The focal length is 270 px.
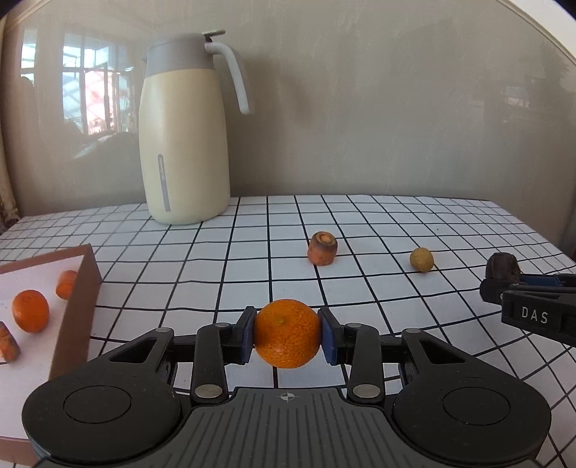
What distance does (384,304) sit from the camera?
0.227m

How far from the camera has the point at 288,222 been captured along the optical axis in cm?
36.8

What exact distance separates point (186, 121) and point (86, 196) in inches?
13.69

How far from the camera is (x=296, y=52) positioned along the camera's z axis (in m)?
0.369

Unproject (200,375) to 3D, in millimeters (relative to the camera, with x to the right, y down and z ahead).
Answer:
(-25, 35, 67)

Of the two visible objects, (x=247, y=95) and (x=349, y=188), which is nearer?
(x=247, y=95)

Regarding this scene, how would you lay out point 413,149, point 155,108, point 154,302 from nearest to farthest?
point 154,302 → point 155,108 → point 413,149

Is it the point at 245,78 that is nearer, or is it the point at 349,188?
the point at 245,78

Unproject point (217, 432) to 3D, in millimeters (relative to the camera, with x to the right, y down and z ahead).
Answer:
(-15, 39, 46)

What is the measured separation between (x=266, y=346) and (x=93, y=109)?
1.806ft

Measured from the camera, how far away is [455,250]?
0.306 meters

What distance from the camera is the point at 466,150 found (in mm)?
466

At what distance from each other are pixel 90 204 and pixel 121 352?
0.557 metres

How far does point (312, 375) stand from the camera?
6.55 inches

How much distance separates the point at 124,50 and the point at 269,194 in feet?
1.362

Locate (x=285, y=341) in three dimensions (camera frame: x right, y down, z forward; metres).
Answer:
(-0.001, 0.043, 0.120)

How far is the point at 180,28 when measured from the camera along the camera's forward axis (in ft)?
1.062

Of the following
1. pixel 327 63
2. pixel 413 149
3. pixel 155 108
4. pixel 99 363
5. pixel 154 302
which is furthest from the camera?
pixel 413 149

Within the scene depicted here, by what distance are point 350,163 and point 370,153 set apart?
1.78 inches

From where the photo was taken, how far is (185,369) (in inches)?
6.38

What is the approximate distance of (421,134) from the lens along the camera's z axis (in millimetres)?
450

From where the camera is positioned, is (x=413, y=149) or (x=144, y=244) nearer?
(x=144, y=244)

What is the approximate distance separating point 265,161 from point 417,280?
0.329 meters
